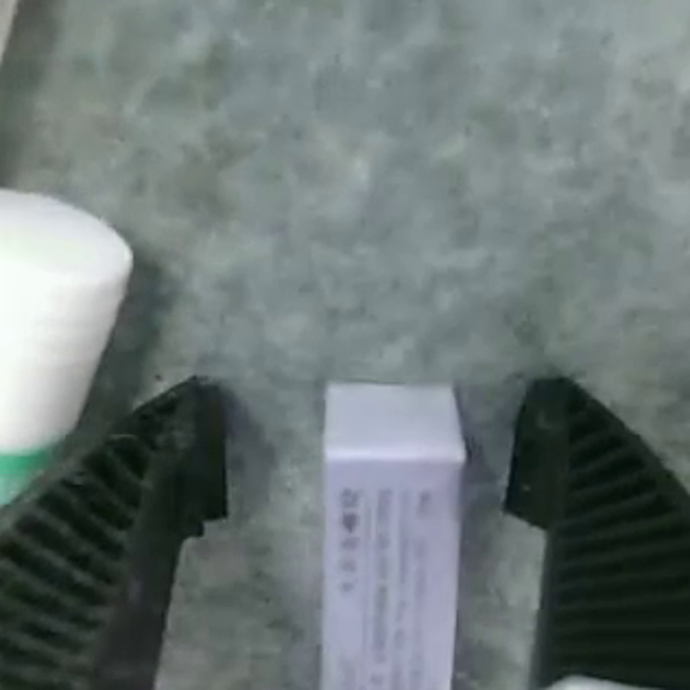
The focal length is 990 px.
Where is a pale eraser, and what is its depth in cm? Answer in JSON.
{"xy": [391, 601], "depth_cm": 11.5}
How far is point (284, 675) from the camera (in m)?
0.134
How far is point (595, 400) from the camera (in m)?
0.112
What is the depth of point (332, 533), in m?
0.111
